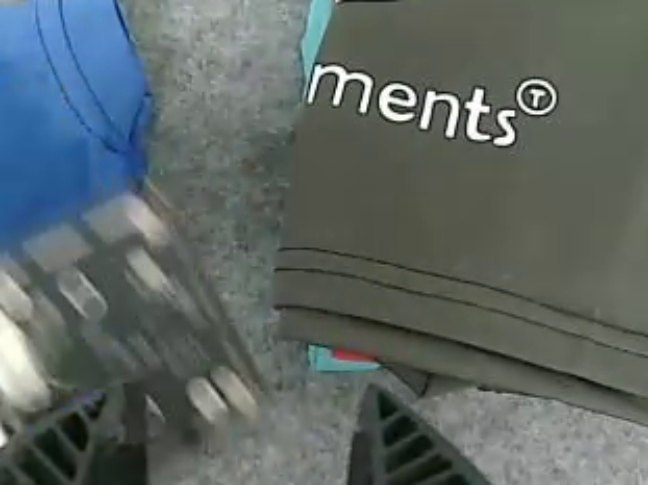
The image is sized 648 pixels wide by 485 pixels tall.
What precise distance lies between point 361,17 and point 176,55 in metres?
0.07

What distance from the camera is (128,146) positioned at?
11.97 inches

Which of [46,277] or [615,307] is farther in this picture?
[615,307]

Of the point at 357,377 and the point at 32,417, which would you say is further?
the point at 357,377

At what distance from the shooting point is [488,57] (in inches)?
12.03

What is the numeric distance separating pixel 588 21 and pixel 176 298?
214mm

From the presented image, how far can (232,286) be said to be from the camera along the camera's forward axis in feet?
1.07

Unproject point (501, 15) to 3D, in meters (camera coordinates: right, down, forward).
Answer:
(0.055, -0.072, 0.308)

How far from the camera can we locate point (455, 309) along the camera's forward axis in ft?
0.92

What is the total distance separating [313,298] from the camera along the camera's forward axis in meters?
0.28

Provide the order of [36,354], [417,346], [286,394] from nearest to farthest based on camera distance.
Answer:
[36,354]
[417,346]
[286,394]

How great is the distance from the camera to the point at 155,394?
13.6cm

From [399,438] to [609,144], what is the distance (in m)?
0.20

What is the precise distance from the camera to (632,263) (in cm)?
28.8

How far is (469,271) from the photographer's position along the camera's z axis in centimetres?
28.3

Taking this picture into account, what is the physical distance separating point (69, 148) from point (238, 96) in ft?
0.23

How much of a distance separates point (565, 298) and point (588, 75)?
0.07 metres

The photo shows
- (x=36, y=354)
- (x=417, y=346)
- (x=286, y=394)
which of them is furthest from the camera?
(x=286, y=394)

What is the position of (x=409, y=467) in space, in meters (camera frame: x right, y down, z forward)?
(0.010, 0.027, 0.114)

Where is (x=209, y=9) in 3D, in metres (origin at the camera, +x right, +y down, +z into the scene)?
(-0.042, -0.086, 0.345)

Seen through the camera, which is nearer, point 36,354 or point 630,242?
point 36,354

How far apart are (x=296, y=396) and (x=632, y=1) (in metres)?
0.17

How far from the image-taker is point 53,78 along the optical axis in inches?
11.78
